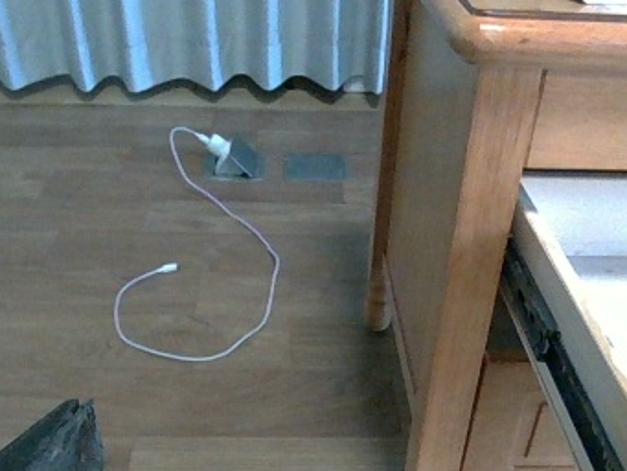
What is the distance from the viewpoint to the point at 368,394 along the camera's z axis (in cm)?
89.9

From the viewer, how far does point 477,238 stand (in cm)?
47.8

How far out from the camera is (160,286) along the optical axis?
110.1 cm

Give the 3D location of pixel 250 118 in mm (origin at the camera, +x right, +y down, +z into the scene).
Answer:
(-144, -267, 1715)

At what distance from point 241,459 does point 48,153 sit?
0.942 m

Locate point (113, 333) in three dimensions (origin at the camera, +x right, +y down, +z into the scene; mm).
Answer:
(-273, 135, 995)

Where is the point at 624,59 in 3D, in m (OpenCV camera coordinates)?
(0.170, -0.096, 0.405)

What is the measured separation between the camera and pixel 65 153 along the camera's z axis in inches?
59.62

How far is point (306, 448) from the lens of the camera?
820 millimetres

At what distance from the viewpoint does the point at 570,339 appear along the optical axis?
1.298 feet

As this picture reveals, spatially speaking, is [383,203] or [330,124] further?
[330,124]

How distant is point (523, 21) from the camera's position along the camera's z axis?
1.309ft

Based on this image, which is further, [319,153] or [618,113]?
[319,153]

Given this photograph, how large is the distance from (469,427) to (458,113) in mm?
255

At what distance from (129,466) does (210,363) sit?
189 mm

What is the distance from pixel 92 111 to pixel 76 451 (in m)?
1.733

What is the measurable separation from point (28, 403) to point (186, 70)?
41.43 inches

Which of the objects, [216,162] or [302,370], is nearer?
[302,370]

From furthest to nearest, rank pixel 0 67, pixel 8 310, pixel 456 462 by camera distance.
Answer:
1. pixel 0 67
2. pixel 8 310
3. pixel 456 462

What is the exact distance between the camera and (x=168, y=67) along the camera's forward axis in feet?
5.711

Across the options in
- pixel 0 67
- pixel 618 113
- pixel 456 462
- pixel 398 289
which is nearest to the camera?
pixel 618 113

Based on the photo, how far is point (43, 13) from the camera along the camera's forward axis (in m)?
1.640

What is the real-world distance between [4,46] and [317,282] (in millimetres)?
999
